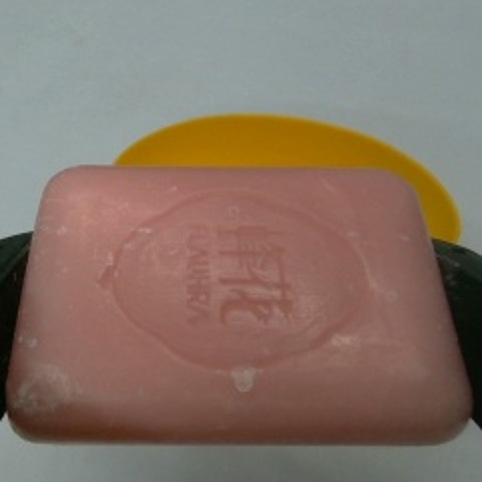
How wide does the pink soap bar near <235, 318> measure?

4.8 centimetres, roughly.

